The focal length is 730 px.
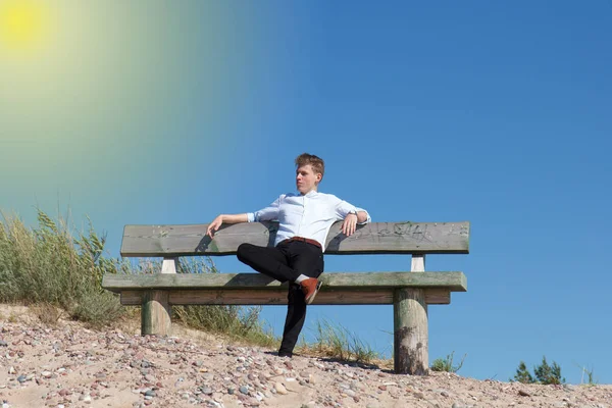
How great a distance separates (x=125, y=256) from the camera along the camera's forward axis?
7.66 m

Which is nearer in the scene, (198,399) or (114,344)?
(198,399)

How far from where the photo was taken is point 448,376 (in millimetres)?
7109

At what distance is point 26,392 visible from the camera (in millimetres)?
5164

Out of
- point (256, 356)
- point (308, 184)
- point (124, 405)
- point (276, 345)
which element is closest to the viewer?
point (124, 405)

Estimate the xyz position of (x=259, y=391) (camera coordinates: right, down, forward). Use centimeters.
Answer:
(-33, 133, 516)

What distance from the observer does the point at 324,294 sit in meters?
6.92

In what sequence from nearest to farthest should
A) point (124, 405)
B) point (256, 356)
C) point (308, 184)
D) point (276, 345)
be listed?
point (124, 405)
point (256, 356)
point (308, 184)
point (276, 345)

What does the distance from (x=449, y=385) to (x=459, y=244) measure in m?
1.36

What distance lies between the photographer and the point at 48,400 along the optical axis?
16.4ft

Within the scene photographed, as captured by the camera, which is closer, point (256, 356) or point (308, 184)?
point (256, 356)

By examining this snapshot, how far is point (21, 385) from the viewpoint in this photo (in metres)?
5.30

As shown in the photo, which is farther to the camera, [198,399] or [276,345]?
[276,345]

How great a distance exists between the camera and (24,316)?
8609 mm

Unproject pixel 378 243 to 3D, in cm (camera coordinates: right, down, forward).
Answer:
(70, 38, 700)

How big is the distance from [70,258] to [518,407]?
243 inches

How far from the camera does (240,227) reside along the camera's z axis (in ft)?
24.2

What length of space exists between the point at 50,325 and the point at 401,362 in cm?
413

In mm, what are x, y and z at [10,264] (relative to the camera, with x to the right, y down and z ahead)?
(-3717, 764, 9156)

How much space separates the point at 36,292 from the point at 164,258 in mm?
2481

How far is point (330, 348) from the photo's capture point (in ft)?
27.9

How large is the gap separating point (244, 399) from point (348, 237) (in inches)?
96.4

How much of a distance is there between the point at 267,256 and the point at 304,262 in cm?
34
